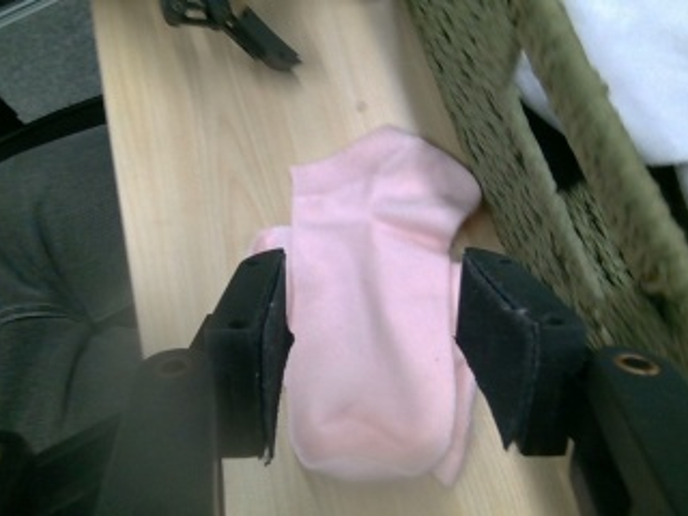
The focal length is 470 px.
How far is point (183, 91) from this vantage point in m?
0.280

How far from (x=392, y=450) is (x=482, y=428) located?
42mm

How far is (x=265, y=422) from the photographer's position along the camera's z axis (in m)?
0.077

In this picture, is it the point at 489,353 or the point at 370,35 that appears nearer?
the point at 489,353

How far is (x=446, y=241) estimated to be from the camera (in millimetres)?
233

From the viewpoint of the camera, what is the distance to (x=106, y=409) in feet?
1.076

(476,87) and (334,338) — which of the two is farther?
(334,338)

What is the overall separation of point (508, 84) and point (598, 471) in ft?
0.452

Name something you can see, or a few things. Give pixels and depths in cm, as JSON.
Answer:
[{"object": "pink socks", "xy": [377, 345], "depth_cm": 22.7}]

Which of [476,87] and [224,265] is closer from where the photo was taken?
[476,87]

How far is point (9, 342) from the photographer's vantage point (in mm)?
327

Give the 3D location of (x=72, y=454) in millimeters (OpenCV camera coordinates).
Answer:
(-37, 26, 62)

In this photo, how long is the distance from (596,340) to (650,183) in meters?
0.061

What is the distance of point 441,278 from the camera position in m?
0.229

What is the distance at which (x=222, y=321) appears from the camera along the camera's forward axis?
74mm

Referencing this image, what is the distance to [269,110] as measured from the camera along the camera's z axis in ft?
0.878

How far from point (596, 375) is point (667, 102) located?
0.181 m

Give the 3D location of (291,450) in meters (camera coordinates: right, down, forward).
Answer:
(-0.025, 0.092, 0.223)
